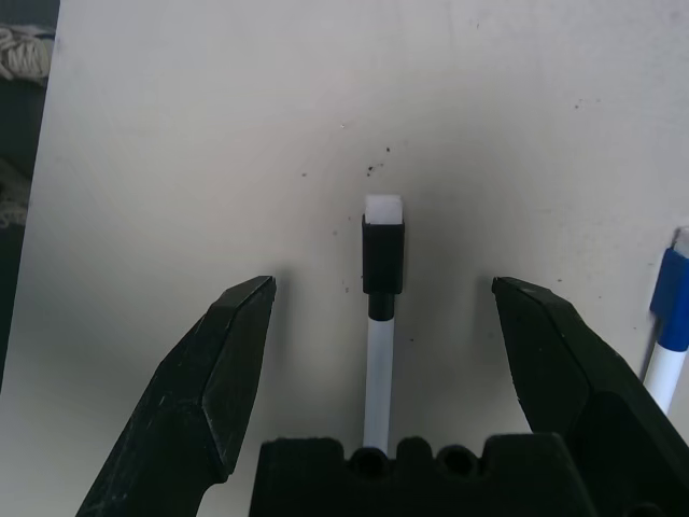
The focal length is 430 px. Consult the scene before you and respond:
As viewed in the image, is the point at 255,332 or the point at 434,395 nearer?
the point at 255,332

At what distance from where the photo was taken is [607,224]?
142 mm

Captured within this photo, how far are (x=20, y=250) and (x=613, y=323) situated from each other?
8.54 inches

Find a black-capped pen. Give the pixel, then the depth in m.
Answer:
[381,303], 0.146 m

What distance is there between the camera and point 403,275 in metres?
0.143

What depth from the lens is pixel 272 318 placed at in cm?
16.2

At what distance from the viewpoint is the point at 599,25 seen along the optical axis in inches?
4.74

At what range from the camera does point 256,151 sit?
0.137 m

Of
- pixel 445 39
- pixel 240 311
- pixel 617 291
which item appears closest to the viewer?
pixel 240 311

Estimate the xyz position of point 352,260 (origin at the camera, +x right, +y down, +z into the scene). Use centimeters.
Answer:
(0.4, 0.2, 15.1)

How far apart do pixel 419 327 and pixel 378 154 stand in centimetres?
6.6

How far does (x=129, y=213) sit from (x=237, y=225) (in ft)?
0.122

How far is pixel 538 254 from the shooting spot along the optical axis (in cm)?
14.8

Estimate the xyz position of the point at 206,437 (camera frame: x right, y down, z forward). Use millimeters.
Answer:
(-25, 34, 78)

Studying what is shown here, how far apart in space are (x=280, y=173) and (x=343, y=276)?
1.66 inches

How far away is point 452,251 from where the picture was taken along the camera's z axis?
0.487 ft

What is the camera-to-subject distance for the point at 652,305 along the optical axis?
152 mm

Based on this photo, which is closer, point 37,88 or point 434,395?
point 37,88
